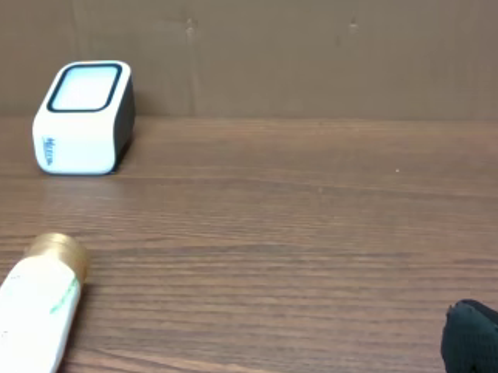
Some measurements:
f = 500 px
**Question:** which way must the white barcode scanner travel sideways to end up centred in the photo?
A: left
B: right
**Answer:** B

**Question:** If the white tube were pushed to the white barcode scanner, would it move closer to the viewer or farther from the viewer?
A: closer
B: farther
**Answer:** B

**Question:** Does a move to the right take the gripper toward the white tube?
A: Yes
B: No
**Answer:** B

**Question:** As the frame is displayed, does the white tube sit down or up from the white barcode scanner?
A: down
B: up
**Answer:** A

